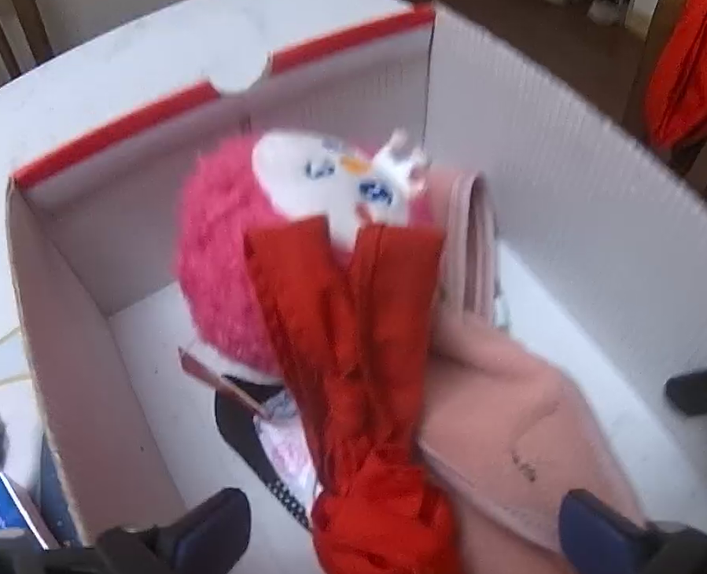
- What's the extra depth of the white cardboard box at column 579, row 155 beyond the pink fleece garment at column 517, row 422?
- 52 millimeters
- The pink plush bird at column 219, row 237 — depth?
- 187 millimeters
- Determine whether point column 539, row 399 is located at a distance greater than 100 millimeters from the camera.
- Yes
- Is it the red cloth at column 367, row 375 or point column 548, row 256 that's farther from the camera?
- Point column 548, row 256
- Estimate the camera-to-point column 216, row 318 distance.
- 190 millimeters
